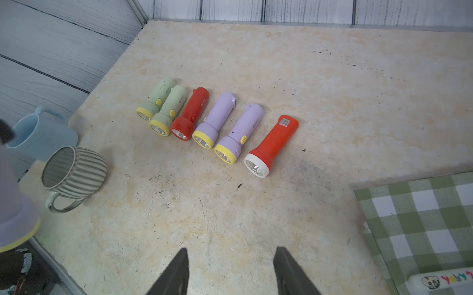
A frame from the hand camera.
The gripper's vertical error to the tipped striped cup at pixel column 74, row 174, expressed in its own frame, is 0.081 metres down.
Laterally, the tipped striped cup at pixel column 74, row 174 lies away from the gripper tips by 0.310 metres left.
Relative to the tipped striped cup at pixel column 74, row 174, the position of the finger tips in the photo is lower.
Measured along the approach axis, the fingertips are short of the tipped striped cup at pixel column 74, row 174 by 0.206 metres.
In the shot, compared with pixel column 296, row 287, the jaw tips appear higher.
